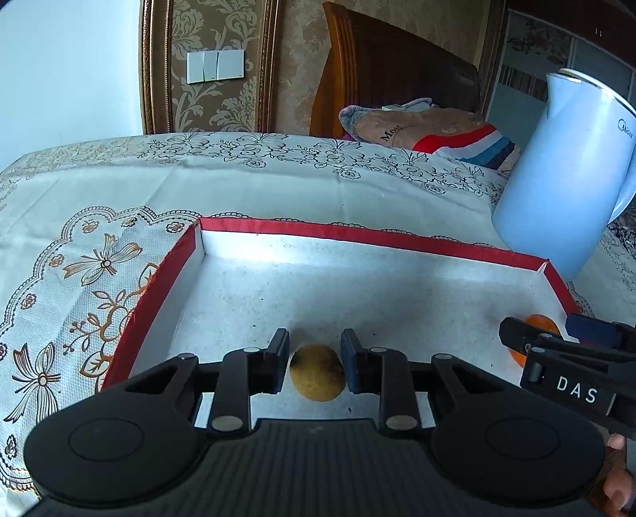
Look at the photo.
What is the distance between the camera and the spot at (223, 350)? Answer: ~163 mm
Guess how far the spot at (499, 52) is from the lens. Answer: ~2057 mm
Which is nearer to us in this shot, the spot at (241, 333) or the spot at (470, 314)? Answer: The spot at (241, 333)
